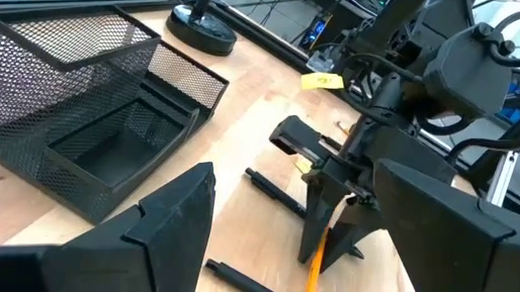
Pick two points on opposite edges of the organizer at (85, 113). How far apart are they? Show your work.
Real size ≈ 14.3 cm
Opposite edges: (26, 179), (132, 17)
Apparent size = √((132 - 26)² + (179 - 17)²) = 194 px
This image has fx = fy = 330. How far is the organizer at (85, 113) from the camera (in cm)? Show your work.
Distance = focal length · real size / apparent size = 330 · 14.3 / 194 = 24.3 cm
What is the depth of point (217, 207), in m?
0.292
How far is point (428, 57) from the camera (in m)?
0.275
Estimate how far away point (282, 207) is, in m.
0.336
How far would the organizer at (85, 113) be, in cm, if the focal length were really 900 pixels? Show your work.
Distance = focal length · real size / apparent size = 900 · 14.3 / 194 = 66.3 cm
